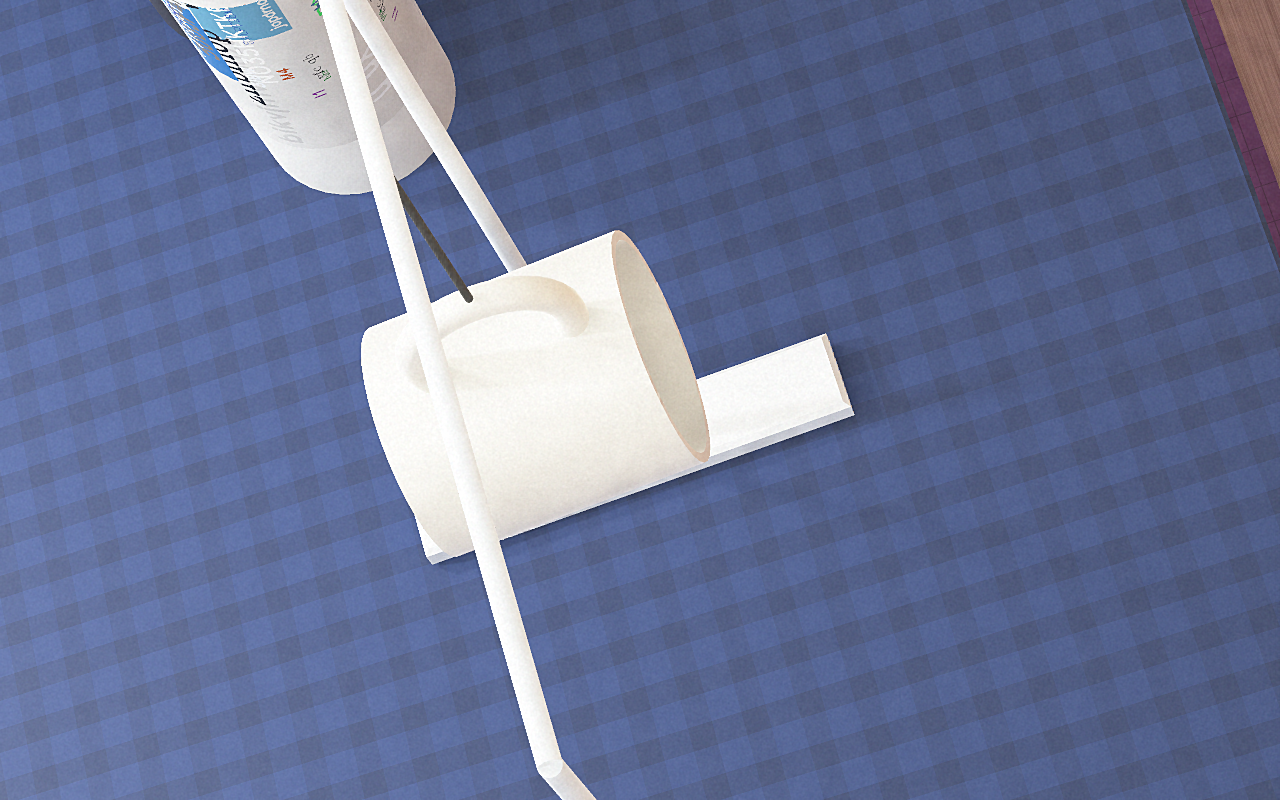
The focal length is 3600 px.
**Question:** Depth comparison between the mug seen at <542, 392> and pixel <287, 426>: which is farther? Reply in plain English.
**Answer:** In terms of distance to the camera, between the mug seen at <542, 392> and pixel <287, 426> the larger belongs to pixel <287, 426>.

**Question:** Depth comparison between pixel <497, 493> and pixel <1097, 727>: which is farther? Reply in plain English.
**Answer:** In terms of distance to the camera, between pixel <497, 493> and pixel <1097, 727> the larger belongs to pixel <1097, 727>.

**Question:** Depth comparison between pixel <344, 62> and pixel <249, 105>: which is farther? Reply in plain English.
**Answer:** In terms of distance to the camera, between pixel <344, 62> and pixel <249, 105> the larger belongs to pixel <249, 105>.

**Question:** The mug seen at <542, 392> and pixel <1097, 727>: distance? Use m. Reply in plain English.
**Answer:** Measured in 3D, the distance from the mug seen at <542, 392> to pixel <1097, 727> is 0.29 metres.

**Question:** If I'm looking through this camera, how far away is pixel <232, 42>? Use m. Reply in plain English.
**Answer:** In this image, the depth of pixel <232, 42> is roughly 1.24 metres.

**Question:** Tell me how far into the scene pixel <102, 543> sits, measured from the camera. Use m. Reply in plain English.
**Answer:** Pixel <102, 543> sits 1.32 metres from the camera.

